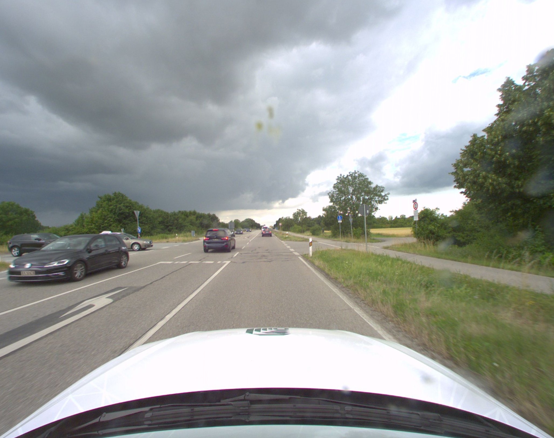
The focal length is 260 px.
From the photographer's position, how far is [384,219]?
3354 cm

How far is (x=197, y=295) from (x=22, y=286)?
5361mm

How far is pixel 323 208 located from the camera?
3616 cm

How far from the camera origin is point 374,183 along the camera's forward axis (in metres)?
33.9

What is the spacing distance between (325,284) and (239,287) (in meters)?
2.31

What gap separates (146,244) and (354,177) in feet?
89.0

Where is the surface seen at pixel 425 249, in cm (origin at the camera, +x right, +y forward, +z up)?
(902, 1657, -187)

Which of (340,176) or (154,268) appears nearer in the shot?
(154,268)

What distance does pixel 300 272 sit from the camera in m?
9.09

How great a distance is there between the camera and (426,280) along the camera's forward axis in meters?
6.34

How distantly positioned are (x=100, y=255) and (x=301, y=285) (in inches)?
278

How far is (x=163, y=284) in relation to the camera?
7234mm

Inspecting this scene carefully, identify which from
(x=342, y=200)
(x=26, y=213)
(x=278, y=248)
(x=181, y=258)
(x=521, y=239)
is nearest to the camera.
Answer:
(x=521, y=239)

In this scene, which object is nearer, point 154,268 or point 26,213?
point 154,268

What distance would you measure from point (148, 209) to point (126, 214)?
506 centimetres

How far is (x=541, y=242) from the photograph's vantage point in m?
11.0

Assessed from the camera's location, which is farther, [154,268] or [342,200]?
[342,200]

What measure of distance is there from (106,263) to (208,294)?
17.8 feet

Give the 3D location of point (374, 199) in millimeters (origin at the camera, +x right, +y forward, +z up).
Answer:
(11855, 33030, 2331)

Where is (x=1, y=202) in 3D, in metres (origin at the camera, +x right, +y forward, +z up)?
(-46.79, 42.10, 2.78)

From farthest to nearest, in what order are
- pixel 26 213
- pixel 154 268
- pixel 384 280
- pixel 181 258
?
pixel 26 213, pixel 181 258, pixel 154 268, pixel 384 280

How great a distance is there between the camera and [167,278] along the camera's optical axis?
7982mm

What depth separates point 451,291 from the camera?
5367 mm
